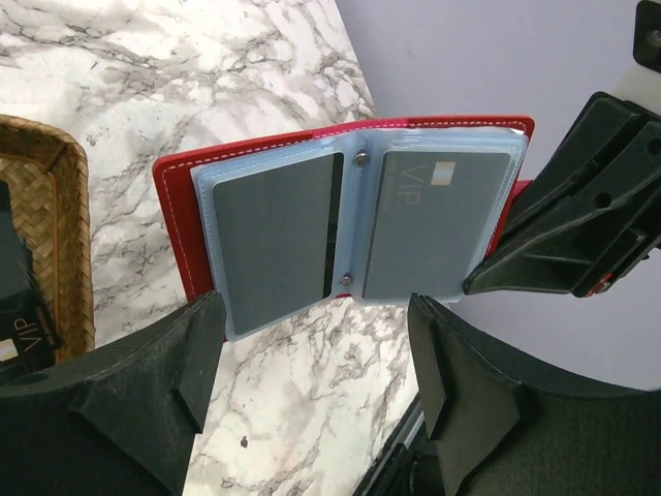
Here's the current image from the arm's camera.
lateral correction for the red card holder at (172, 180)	left
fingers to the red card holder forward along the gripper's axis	26 mm
